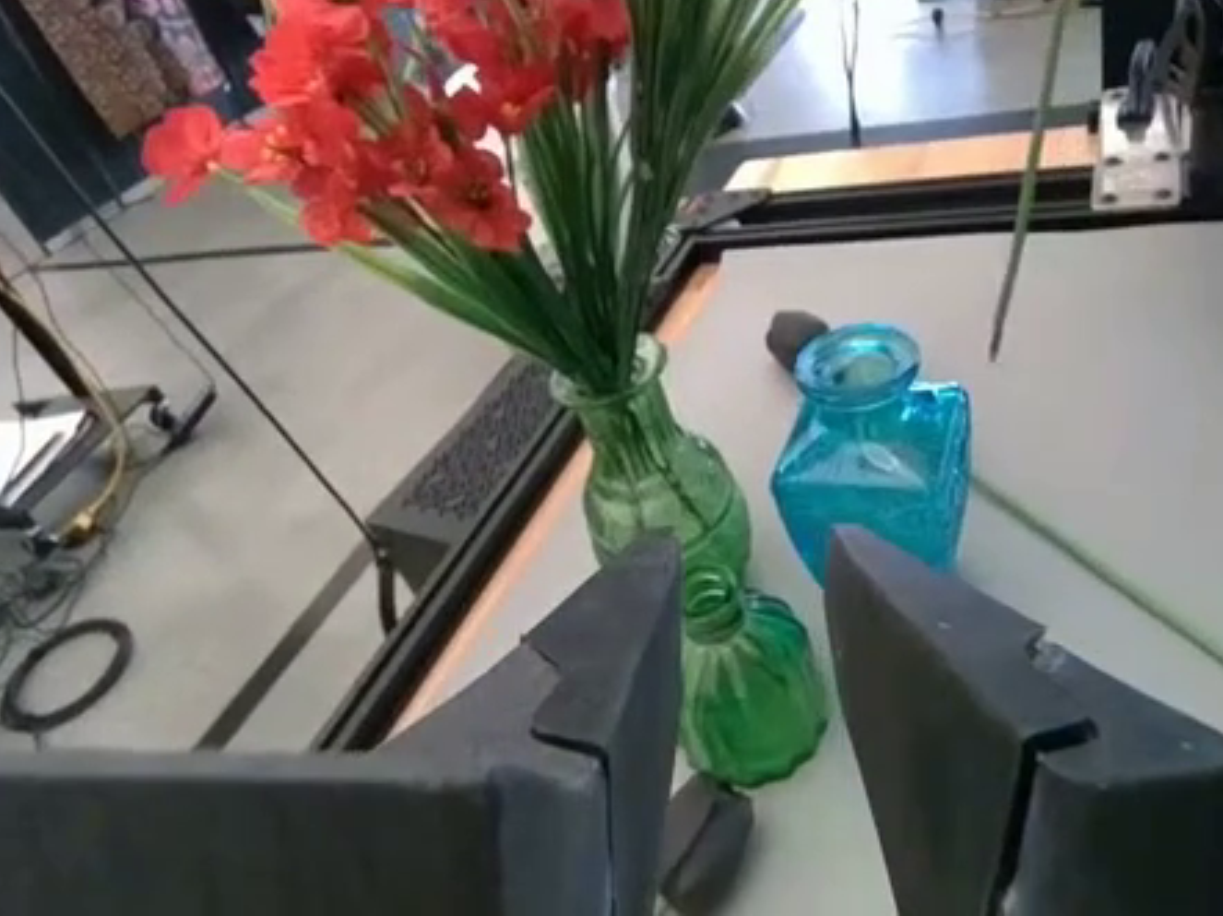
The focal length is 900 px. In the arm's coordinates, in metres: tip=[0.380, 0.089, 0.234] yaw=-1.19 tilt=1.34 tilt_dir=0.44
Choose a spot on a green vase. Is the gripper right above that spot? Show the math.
Green vase: pixel (753, 684)
Going straight down, the gripper lands: below the image
Gap right in the image ≈ -0.030 m
Gap up in the image ≈ 0.143 m
Image right, in the arm's axes = (cos(yaw), sin(yaw)) = (cos(-1.19), sin(-1.19)) = (0.372, -0.928)
Image up, in the arm's axes = (-sin(yaw), cos(yaw)) = (0.928, 0.372)
Move = gap right × image right + gap up × image up = -0.030 × (0.372, -0.928) + 0.143 × (0.928, 0.372) = (0.122, 0.081) m
Target = tip + move = (0.380, 0.089) + (0.122, 0.081) = (0.502, 0.170) m
Length of the move = √(0.122² + 0.081²) = 0.146 m
Lined up (within 0.02 m)? 0.146 ≥ 0.02, so no
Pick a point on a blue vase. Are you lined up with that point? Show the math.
Blue vase: pixel (875, 458)
Going straight down, the gripper lands: below the image
Gap right in the image ≈ 0.032 m
Gap up in the image ≈ 0.193 m
Image right, in the arm's axes = (cos(yaw), sin(yaw)) = (cos(-1.19), sin(-1.19)) = (0.372, -0.928)
Image up, in the arm's axes = (-sin(yaw), cos(yaw)) = (0.928, 0.372)
Move = gap right × image right + gap up × image up = 0.032 × (0.372, -0.928) + 0.193 × (0.928, 0.372) = (0.191, 0.042) m
Target = tip + move = (0.380, 0.089) + (0.191, 0.042) = (0.571, 0.131) m
Length of the move = √(0.191² + 0.042²) = 0.196 m
Lined up (within 0.02 m)? 0.196 ≥ 0.02, so no
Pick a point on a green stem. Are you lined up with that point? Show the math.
Green stem: pixel (1000, 499)
Going straight down, the gripper lands: below the image
Gap right in the image ≈ 0.092 m
Gap up in the image ≈ 0.260 m
Image right, in the arm's axes = (cos(yaw), sin(yaw)) = (cos(-1.19), sin(-1.19)) = (0.372, -0.928)
Image up, in the arm's axes = (-sin(yaw), cos(yaw)) = (0.928, 0.372)
Move = gap right × image right + gap up × image up = 0.092 × (0.372, -0.928) + 0.260 × (0.928, 0.372) = (0.276, 0.011) m
Target = tip + move = (0.380, 0.089) + (0.276, 0.011) = (0.656, 0.100) m
Length of the move = √(0.276² + 0.011²) = 0.276 m
Lined up (within 0.02 m)? 0.276 ≥ 0.02, so no
